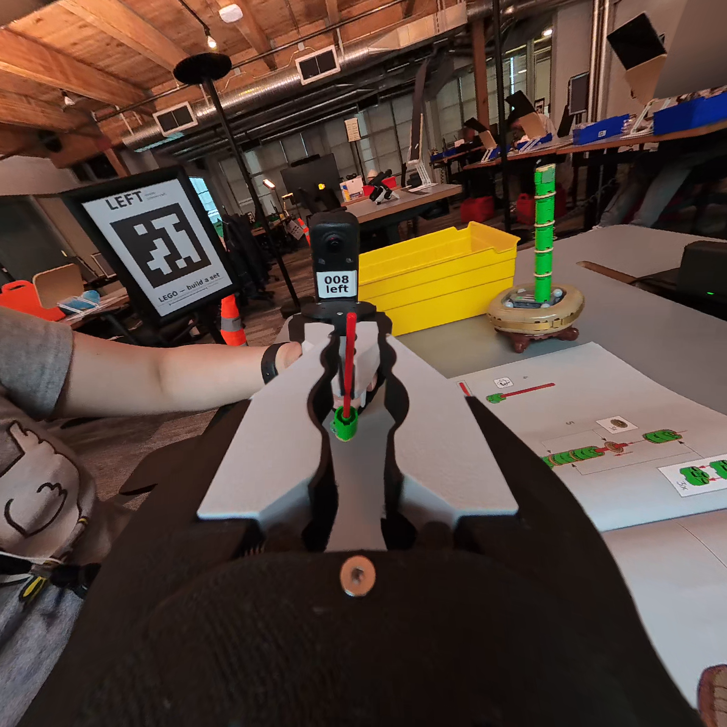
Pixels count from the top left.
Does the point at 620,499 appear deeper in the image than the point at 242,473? yes
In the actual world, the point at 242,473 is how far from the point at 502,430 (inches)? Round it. 3
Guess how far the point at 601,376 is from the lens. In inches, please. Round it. 12
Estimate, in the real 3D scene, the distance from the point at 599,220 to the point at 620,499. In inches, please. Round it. 133
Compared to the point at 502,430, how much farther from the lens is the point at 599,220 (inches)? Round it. 102
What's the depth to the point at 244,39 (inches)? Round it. 182
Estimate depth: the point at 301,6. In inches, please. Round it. 181
